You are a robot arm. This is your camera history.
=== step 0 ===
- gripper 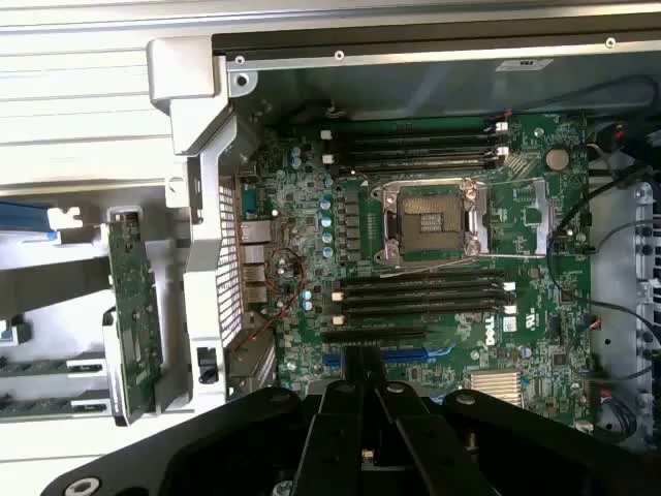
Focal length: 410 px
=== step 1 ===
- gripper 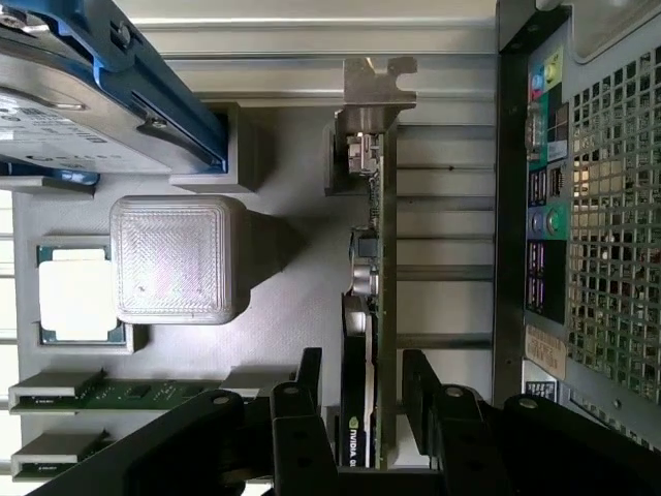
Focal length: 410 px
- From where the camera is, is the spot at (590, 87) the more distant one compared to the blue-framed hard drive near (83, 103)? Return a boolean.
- true
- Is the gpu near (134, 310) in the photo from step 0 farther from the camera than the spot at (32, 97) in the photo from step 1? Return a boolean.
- true
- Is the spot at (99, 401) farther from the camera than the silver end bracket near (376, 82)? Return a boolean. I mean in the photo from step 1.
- true
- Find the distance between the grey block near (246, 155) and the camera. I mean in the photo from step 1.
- 203 millimeters
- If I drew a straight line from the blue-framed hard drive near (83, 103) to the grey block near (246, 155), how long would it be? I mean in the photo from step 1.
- 92 millimeters
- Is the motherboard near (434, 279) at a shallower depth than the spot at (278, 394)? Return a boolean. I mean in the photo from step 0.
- false
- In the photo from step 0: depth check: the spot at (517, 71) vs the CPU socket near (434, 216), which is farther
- the CPU socket near (434, 216)
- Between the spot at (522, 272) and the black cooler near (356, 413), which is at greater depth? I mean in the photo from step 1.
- the spot at (522, 272)
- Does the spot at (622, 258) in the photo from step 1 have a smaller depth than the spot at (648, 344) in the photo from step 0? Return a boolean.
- true
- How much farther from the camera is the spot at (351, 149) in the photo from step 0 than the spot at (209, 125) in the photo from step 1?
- 180 millimeters
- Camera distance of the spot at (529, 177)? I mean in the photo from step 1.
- 209 millimeters
